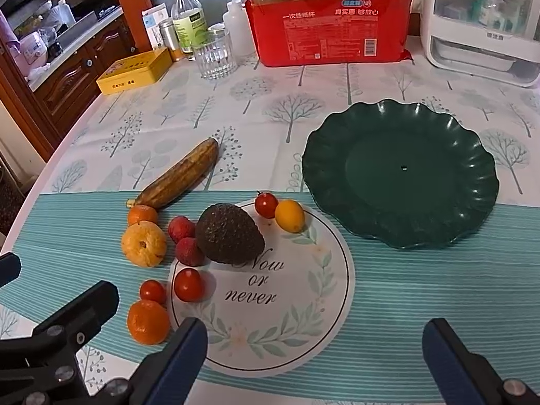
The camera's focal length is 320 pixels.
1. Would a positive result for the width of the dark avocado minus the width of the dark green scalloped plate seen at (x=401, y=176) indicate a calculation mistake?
Yes.
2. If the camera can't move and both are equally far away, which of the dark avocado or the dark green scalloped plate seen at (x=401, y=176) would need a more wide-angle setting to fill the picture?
The dark green scalloped plate.
